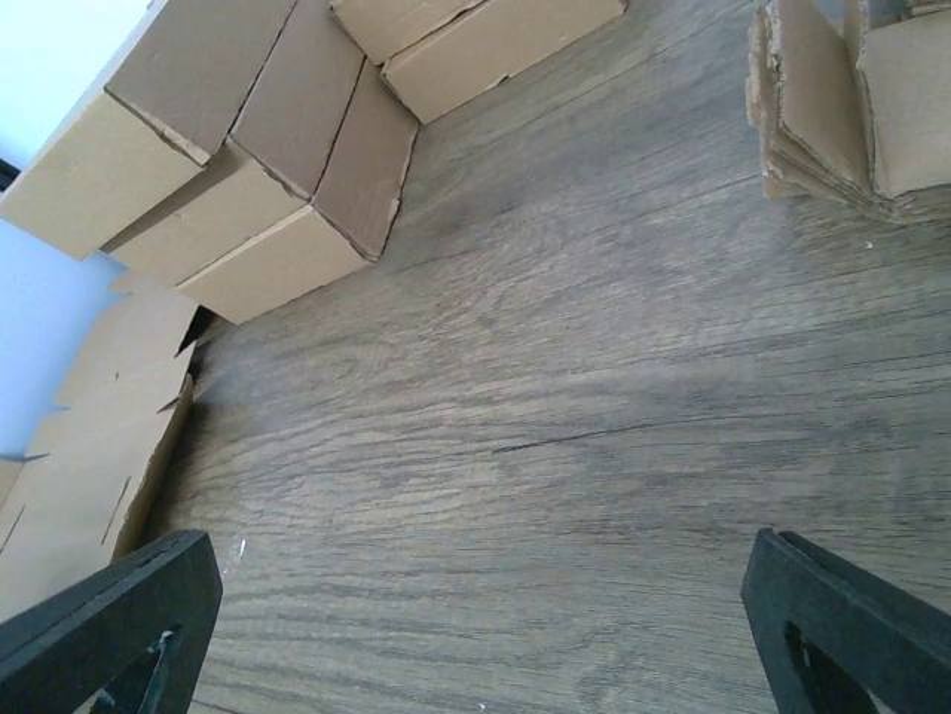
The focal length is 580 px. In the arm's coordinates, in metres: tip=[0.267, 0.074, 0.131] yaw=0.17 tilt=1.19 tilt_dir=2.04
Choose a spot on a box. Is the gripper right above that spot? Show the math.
Box: at (156, 115)
Spot straight below the gripper: (720, 671)
Offset right in the image ≈ -0.186 m
Offset up in the image ≈ 0.265 m
Image right, in the arm's axes = (cos(yaw), sin(yaw)) = (cos(0.17), sin(0.17)) = (0.986, 0.169)
Image up, in the arm's axes = (-sin(yaw), cos(yaw)) = (-0.169, 0.986)
Move = offset right × image right + offset up × image up = -0.186 × (0.986, 0.169) + 0.265 × (-0.169, 0.986) = (-0.228, 0.230) m
Goal = tip + move = (0.267, 0.074) + (-0.228, 0.230) = (0.039, 0.304) m
Length of the move = √((-0.228)² + 0.230²) = 0.324 m
Lined up (within 0.02 m)? 0.324 ≥ 0.02, so no
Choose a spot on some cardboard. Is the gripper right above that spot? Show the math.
Cardboard: at (500, 37)
Spot straight below the gripper: (720, 671)
Offset right in the image ≈ -0.041 m
Offset up in the image ≈ 0.394 m
Image right, in the arm's axes = (cos(yaw), sin(yaw)) = (cos(0.17), sin(0.17)) = (0.986, 0.169)
Image up, in the arm's axes = (-sin(yaw), cos(yaw)) = (-0.169, 0.986)
Move = offset right × image right + offset up × image up = -0.041 × (0.986, 0.169) + 0.394 × (-0.169, 0.986) = (-0.107, 0.382) m
Goal = tip + move = (0.267, 0.074) + (-0.107, 0.382) = (0.160, 0.456) m
Length of the move = √((-0.107)² + 0.382²) = 0.397 m
Lined up (within 0.02 m)? 0.397 ≥ 0.02, so no
